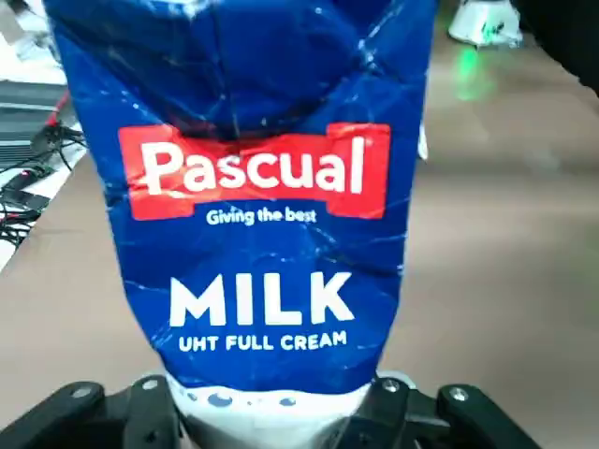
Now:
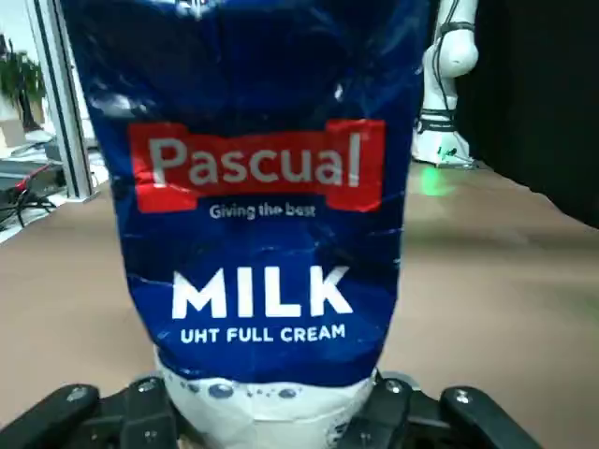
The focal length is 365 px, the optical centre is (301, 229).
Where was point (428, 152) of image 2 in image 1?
[470, 29]
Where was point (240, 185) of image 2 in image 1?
moved
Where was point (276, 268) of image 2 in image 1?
moved
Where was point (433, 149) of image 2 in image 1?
[477, 25]
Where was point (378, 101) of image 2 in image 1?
moved
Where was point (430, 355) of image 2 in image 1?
[447, 307]
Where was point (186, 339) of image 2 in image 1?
moved
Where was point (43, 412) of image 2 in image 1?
on the gripper
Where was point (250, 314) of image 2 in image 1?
moved
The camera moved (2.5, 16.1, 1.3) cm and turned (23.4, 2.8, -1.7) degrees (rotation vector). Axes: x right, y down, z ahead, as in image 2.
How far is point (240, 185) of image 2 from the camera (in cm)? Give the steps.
Same point in image 1: it moved, so can't triangulate
Depth by eye ≈ 7.2 cm
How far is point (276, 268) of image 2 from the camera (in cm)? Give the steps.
Same point in image 1: it moved, so can't triangulate
Depth by eye ≈ 7.7 cm
